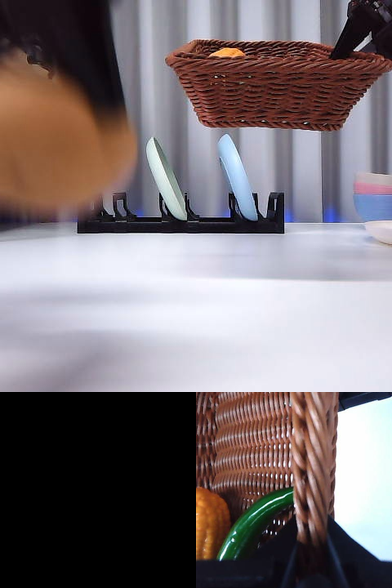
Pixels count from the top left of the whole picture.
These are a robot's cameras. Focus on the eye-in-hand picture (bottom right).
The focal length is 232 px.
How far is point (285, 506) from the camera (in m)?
0.150
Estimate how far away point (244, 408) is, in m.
0.209
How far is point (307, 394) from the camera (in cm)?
9.6
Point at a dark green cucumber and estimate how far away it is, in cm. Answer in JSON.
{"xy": [252, 523], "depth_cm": 14.9}
